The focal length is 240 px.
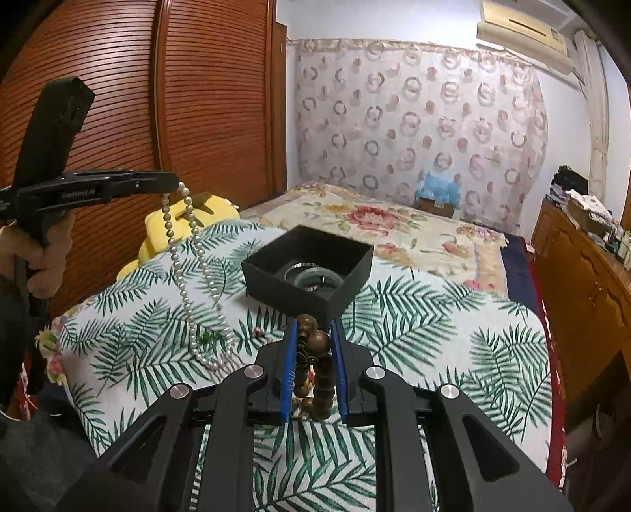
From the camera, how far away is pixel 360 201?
4.661 ft

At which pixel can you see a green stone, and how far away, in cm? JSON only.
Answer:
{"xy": [208, 337], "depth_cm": 26.5}

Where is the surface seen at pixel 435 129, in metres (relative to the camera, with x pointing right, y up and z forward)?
(0.988, 1.116, 1.582)

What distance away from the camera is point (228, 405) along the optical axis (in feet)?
0.20

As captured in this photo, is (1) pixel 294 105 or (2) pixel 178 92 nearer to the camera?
(2) pixel 178 92

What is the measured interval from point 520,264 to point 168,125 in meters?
1.68

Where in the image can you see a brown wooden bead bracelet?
(315,354)

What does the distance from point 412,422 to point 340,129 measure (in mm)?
2298

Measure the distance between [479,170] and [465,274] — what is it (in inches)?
52.22

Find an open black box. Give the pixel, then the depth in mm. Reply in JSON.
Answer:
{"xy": [311, 272], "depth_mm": 332}

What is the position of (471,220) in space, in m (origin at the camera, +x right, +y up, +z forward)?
(1.353, 0.390, 1.749)

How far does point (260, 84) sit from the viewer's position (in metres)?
1.05

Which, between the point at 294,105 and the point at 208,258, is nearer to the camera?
the point at 208,258

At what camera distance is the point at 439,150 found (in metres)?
1.66

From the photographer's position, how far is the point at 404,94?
1.53 m

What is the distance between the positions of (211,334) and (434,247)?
100.8 centimetres

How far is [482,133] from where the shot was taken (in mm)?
1377

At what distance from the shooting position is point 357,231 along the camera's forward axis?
1.10m

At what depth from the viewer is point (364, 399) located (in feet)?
0.23

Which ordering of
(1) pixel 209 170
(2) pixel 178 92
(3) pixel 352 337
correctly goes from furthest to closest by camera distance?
(1) pixel 209 170 > (2) pixel 178 92 > (3) pixel 352 337
